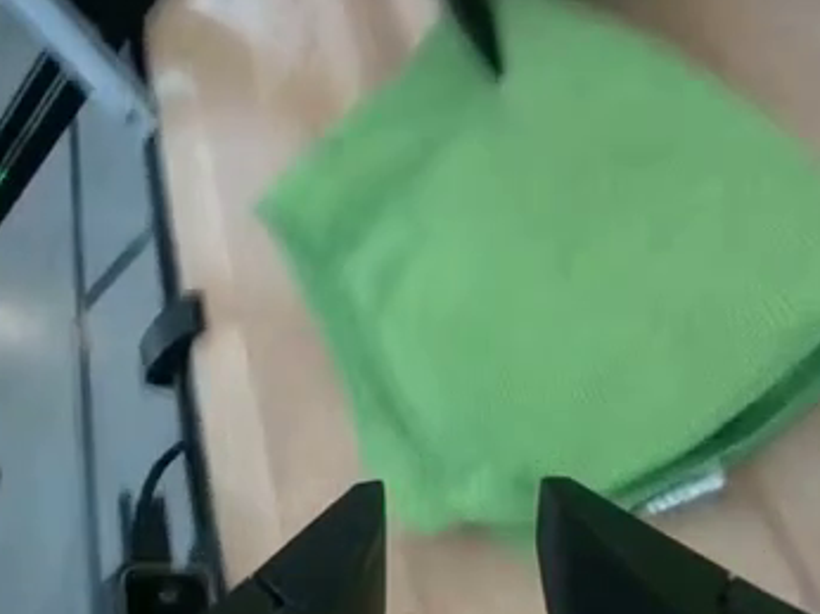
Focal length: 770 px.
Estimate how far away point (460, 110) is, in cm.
29.6
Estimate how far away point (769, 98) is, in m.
0.219
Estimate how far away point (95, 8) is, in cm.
52.5
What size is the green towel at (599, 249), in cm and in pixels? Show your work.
Actual span ≈ 17.7 cm
Opposite edges: (371, 470), (747, 106)
Span in the image = sqrt((747 - 371)^2 + (470 - 106)^2) = 523 px
